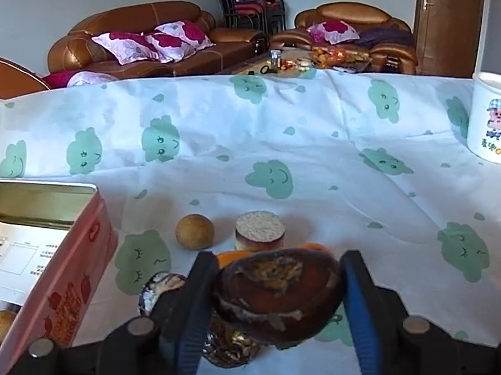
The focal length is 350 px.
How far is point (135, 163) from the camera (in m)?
0.351
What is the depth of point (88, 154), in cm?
35.1
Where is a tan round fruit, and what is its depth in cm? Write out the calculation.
Pixel: (196, 229)
Edges: (175, 232), (214, 232)
Size in pixels = 214 − 175 = 39 px
Physical size ≈ 2.8 cm
Distance = focal length × physical size / size in pixels = 350 × 2.8 / 39 = 25.1 cm
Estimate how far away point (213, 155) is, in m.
0.366
